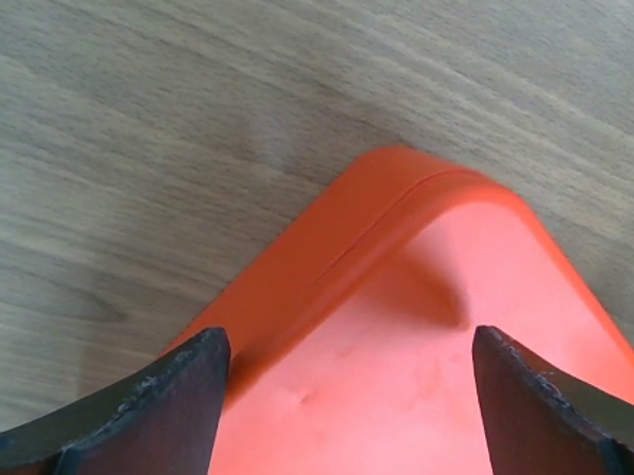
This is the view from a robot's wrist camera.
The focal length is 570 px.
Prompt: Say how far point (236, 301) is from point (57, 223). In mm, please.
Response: Roughly 62mm.

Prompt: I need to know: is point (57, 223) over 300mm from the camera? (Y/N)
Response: N.

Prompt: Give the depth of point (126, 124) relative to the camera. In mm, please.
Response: Roughly 184mm.

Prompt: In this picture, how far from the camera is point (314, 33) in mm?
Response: Roughly 189mm.

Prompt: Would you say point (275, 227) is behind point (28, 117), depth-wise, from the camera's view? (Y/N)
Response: Y.

